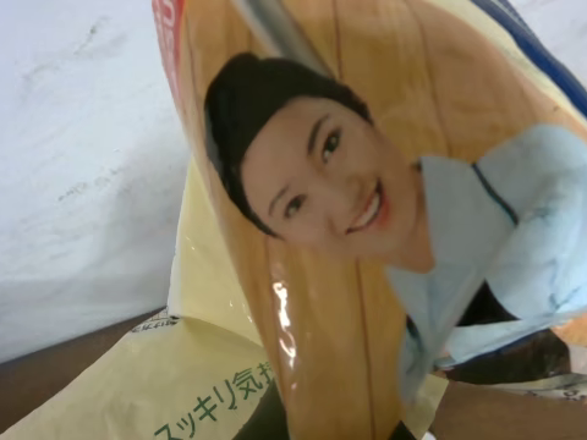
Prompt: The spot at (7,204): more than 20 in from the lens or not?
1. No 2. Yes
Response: 1.

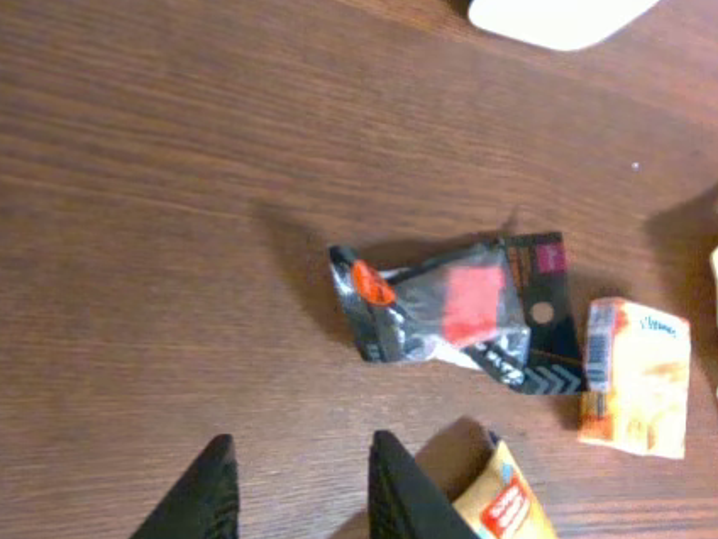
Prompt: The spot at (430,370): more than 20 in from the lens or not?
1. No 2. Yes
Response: 1.

